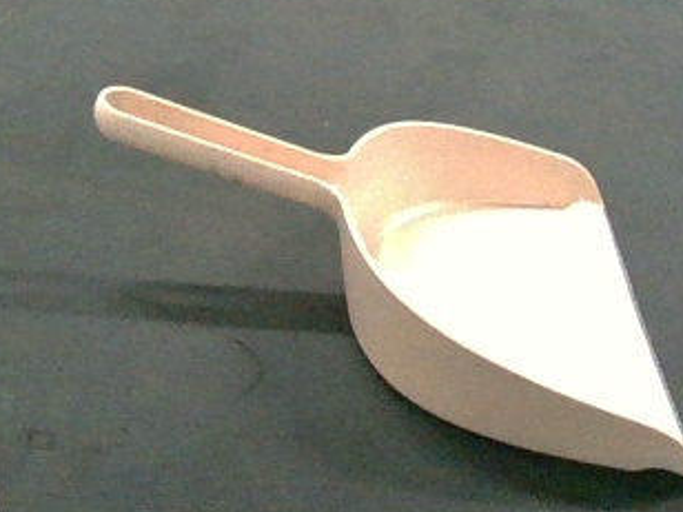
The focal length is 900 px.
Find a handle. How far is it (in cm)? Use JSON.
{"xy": [131, 118], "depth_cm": 42.1}
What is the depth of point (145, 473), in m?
0.357
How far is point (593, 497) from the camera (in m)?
0.352
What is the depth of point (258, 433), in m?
0.379
